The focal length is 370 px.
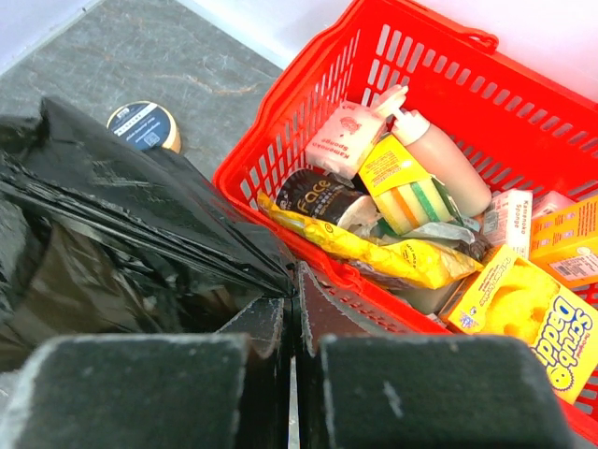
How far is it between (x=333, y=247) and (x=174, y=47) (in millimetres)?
563

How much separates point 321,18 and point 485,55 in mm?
270

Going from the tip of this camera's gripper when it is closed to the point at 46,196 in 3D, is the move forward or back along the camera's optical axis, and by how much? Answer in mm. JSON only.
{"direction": "back", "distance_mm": 30}

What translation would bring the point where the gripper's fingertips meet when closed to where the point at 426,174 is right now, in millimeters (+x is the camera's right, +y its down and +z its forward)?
(144, -74, 253)

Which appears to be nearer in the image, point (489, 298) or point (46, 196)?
point (46, 196)

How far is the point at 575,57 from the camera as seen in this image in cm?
38.9

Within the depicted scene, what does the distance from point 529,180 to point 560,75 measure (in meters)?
0.139

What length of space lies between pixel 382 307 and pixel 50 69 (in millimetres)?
684

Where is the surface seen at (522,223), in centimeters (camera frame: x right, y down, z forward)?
(27.8, -0.3, 44.9)

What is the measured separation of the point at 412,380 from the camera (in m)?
0.031

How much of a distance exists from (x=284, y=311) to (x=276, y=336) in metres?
0.016

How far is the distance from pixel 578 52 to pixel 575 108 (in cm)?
5.6

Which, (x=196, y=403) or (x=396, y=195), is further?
(x=396, y=195)

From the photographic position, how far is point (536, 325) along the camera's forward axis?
361 millimetres

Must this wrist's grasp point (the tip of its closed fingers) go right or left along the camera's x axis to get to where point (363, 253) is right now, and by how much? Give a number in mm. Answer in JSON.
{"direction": "right", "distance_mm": 57}

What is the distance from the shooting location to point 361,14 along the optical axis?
411 mm

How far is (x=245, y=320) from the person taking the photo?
0.088m

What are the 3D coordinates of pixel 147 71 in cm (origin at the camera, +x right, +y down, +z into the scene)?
(-26.5, -27.2, 64.1)

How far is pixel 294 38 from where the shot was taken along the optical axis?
2.063 ft

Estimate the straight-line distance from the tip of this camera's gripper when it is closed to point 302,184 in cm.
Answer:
32.8

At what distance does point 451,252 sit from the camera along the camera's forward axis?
38.0cm

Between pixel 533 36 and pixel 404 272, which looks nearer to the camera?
pixel 404 272

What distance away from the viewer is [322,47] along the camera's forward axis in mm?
382

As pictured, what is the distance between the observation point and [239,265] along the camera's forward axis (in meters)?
0.117

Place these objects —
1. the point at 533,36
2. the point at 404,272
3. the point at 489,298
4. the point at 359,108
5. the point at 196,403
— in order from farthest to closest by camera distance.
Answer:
the point at 359,108 → the point at 533,36 → the point at 489,298 → the point at 404,272 → the point at 196,403

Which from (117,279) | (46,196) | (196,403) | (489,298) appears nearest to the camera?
(196,403)

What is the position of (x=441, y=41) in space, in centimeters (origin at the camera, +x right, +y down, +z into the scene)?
(16.4, -21.0, 41.4)
